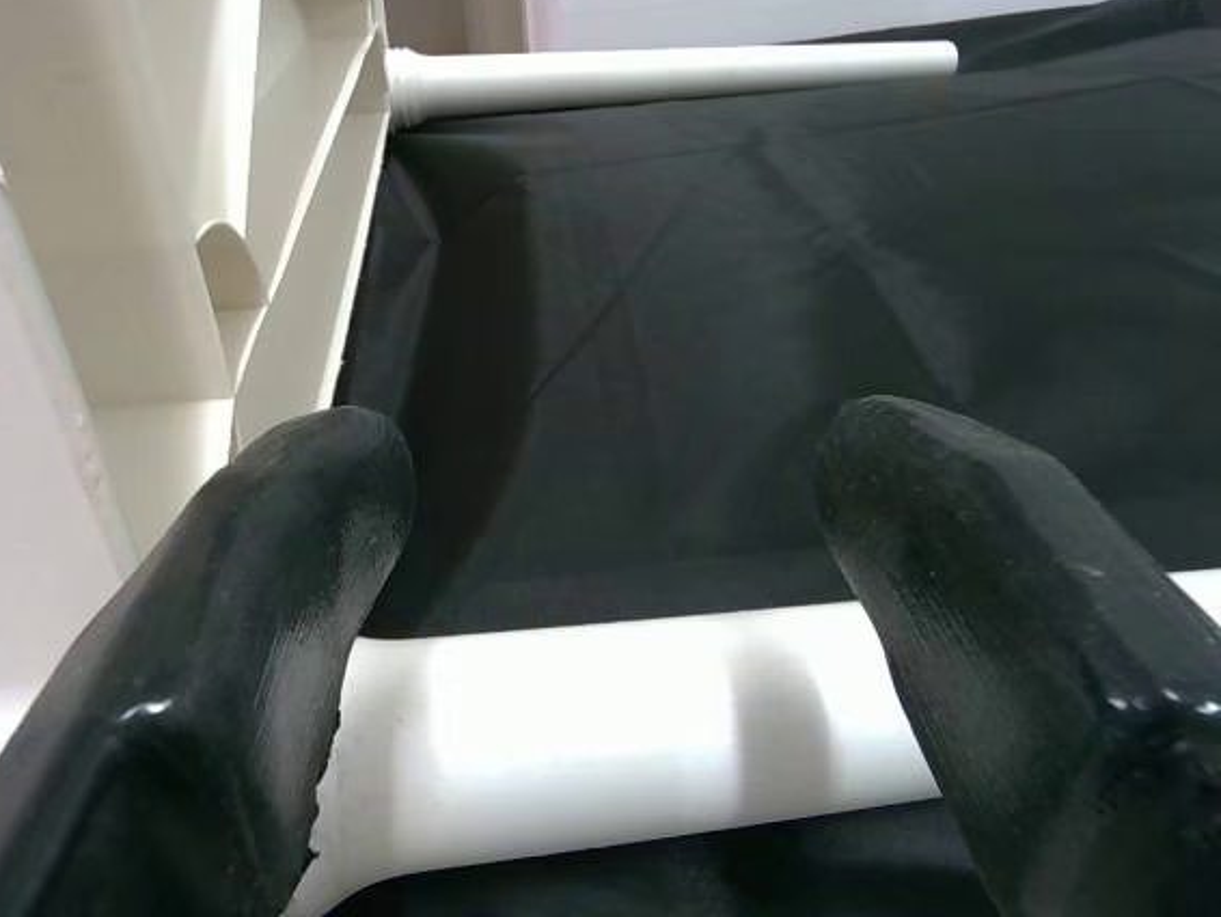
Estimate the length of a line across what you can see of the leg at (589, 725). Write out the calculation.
Physical span ≈ 3.5 cm
Opposite edges: (570, 625), (612, 844)
Span in the image = √((612 - 570)² + (844 - 625)²) = 223 px
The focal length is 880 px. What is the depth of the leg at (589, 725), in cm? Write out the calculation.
Depth = focal length · physical span / span in the image = 880 · 3.5 / 223 = 13.8 cm
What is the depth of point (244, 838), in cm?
6.1
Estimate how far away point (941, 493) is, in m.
0.08
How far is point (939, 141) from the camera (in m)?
0.47
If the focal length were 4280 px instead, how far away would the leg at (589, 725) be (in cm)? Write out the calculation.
Depth = focal length · physical span / span in the image = 4280 · 3.5 / 223 = 67.2 cm
